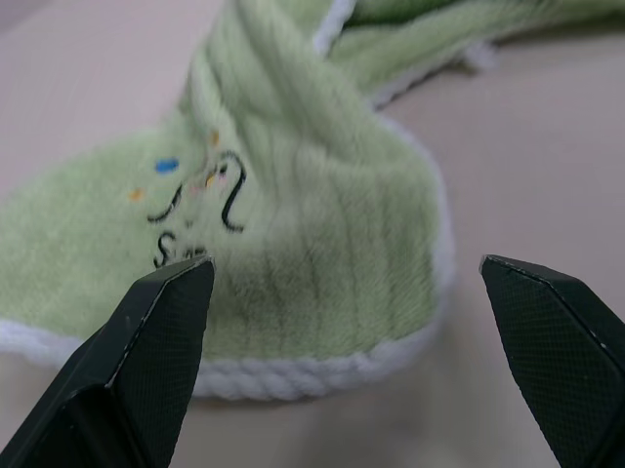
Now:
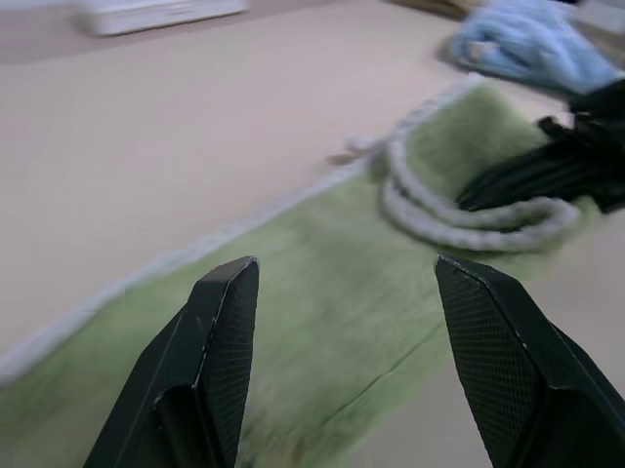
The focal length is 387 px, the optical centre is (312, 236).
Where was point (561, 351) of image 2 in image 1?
on the gripper
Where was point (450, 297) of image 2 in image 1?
on the gripper
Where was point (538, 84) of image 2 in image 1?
out of view
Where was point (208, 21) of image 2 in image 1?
out of view
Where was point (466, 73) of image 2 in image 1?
out of view
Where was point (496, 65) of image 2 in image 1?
out of view
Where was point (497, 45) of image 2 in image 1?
out of view
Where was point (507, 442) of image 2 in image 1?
on the gripper
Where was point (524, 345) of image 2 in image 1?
on the gripper
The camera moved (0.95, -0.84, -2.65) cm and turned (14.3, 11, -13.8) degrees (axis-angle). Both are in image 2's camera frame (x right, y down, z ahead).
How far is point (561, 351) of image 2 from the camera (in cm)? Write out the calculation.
Same point in image 1: it moves with the camera, so can't triangulate
Depth by eye ~ 6.3 cm
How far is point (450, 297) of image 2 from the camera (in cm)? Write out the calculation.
Same point in image 1: it moves with the camera, so can't triangulate
Depth by eye ~ 9.8 cm
